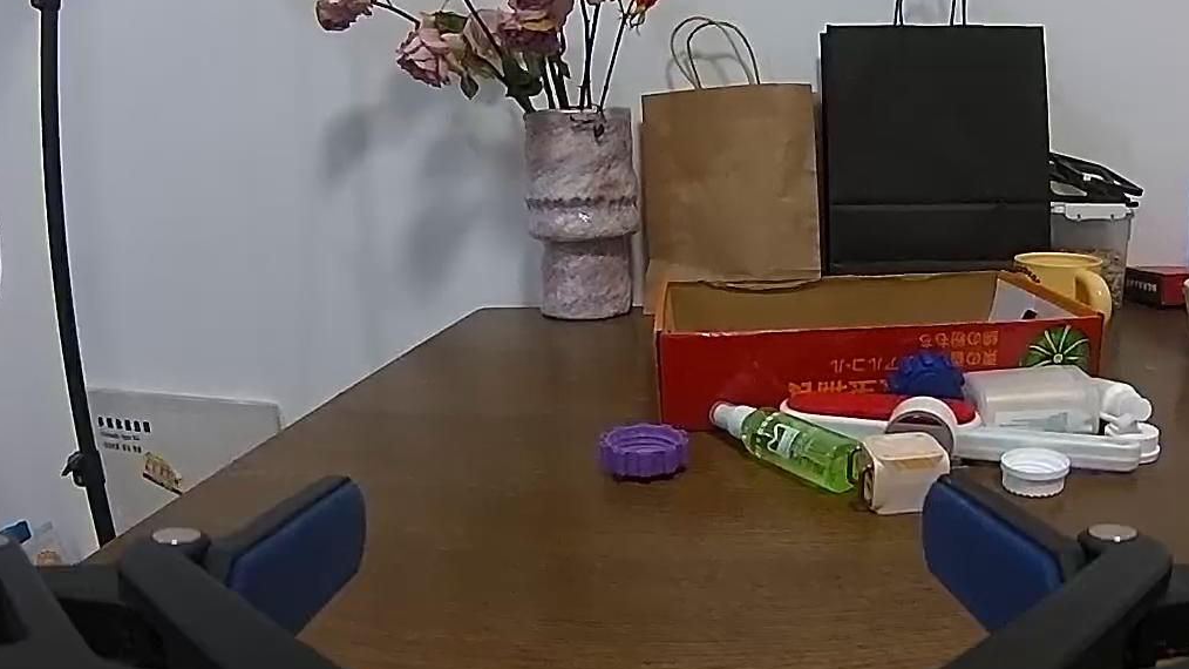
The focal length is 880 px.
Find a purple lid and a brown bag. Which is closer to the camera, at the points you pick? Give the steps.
Purple lid: pixel (640, 450), depth ≈ 51.3 cm
Brown bag: pixel (732, 175), depth ≈ 100.4 cm
Depths: 51.3 < 100.4
Closer: purple lid
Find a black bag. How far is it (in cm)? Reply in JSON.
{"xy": [933, 116], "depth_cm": 91.6}
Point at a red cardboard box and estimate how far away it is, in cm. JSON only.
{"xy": [758, 344], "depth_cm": 58.8}
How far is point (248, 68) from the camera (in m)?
1.15
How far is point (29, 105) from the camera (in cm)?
122.6
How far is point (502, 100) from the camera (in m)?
1.10
